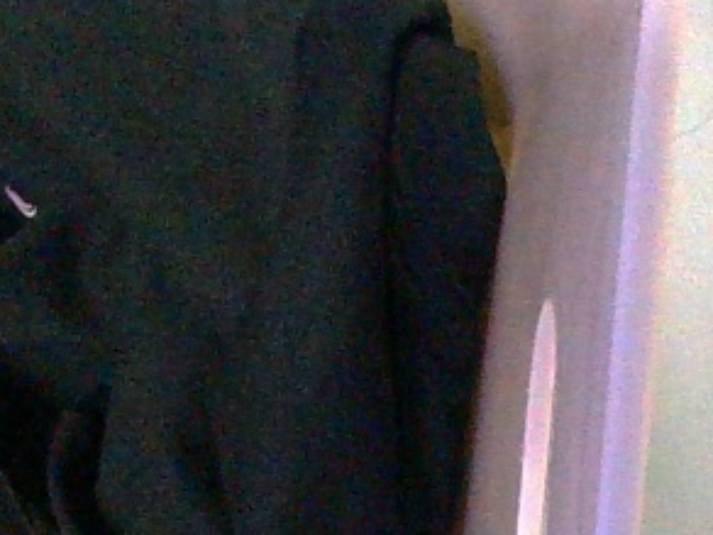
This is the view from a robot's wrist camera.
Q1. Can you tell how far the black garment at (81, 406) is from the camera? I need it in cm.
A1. 24.8 centimeters

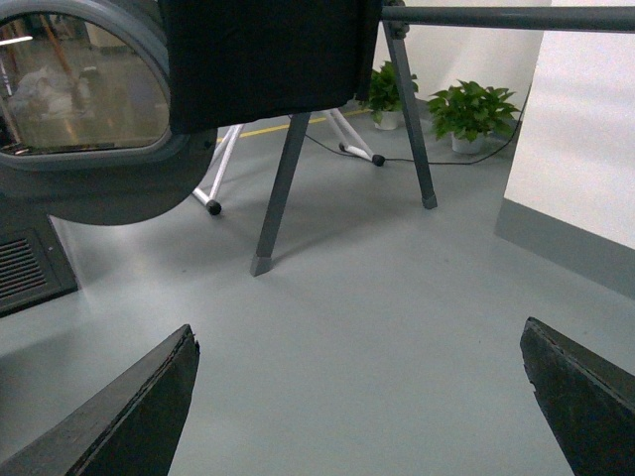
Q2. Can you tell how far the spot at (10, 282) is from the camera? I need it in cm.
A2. 99.4 centimeters

